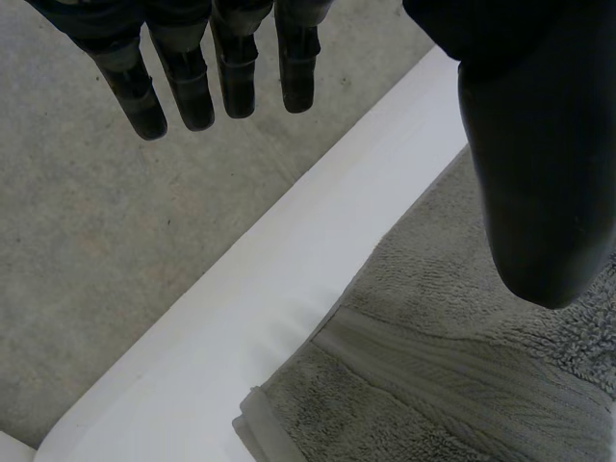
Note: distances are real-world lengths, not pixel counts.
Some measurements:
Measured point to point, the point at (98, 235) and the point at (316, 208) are 32.6 cm apart.
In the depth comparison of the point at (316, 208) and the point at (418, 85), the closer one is the point at (316, 208).
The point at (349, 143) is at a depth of 66.5 cm.
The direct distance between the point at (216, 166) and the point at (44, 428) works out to 46.7 cm.
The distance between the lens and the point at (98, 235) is 55.9 cm.
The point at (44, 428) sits 54.5 cm from the camera.
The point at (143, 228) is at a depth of 58.7 cm.
